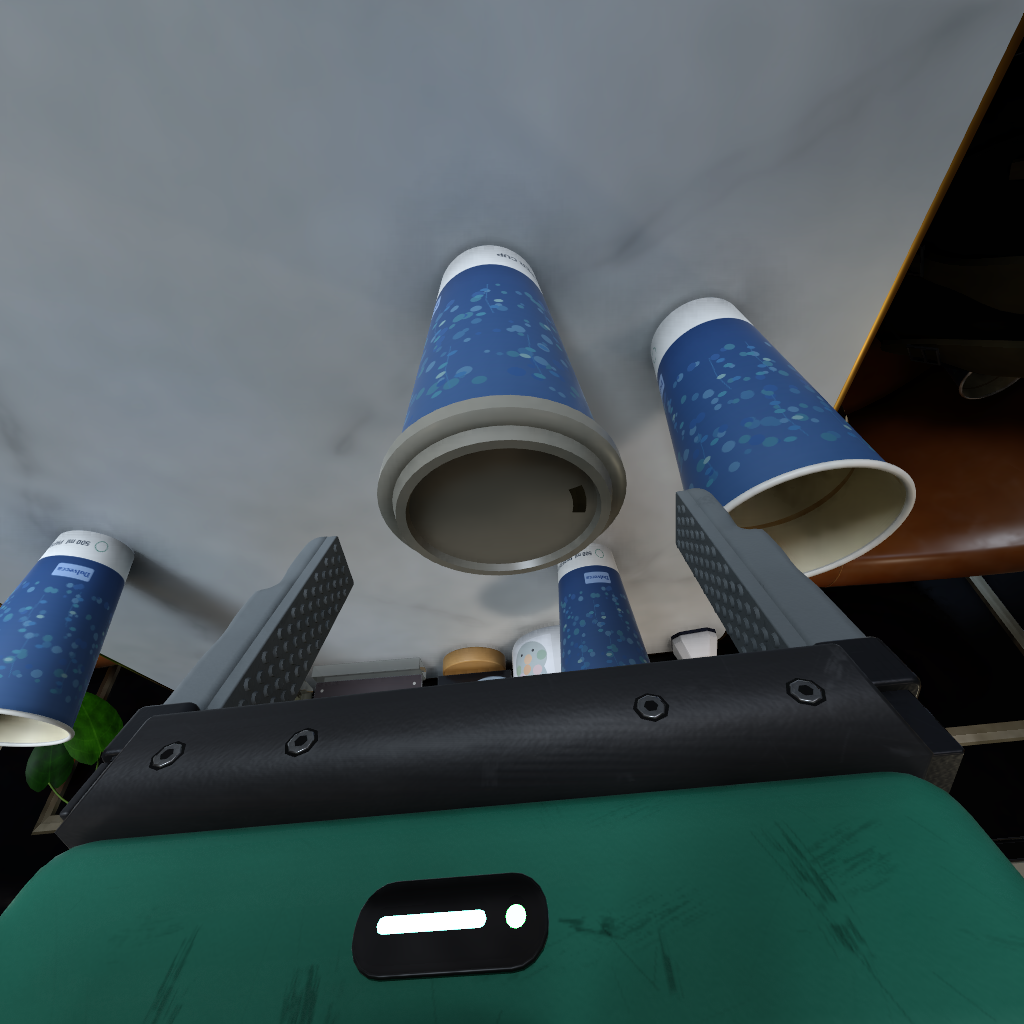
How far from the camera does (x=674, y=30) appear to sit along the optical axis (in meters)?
0.202

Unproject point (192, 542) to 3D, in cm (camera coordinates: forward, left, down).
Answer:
(44.7, 29.1, 2.8)

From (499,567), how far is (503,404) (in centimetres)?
8.2

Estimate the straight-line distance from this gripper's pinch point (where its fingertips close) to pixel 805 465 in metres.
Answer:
0.121

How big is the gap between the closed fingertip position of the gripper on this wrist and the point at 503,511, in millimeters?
21

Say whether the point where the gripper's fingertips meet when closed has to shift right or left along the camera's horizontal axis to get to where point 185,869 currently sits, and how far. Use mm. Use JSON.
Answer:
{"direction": "left", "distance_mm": 36}

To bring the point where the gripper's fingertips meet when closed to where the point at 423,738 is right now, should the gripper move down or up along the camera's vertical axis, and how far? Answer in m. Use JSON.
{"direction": "down", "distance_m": 0.023}

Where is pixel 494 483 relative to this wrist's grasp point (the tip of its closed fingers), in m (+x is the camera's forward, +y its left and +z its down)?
(0.006, 0.004, -0.019)

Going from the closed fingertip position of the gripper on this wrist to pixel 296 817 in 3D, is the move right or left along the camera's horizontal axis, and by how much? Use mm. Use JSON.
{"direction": "left", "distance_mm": 26}

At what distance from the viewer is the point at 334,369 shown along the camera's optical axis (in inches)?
12.45

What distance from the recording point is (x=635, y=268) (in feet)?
0.911

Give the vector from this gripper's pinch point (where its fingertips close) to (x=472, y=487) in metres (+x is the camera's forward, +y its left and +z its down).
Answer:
(0.007, 0.012, -0.018)

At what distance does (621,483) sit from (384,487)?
8.5 centimetres

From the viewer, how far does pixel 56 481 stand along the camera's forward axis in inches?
14.86

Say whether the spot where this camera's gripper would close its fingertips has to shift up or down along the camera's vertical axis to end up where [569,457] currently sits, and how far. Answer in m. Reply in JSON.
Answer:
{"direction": "up", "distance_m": 0.027}

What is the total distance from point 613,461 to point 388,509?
0.273ft

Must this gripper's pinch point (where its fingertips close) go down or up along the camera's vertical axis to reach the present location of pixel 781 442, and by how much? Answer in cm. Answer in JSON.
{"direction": "up", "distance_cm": 3.8}

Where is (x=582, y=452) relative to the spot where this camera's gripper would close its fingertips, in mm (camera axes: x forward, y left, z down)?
(-4, -25, -29)

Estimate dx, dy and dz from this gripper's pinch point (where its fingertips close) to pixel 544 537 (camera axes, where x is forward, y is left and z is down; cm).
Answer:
(3.3, -1.5, 0.1)

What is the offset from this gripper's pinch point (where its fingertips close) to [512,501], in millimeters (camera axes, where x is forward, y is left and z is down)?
(15, -2, -13)
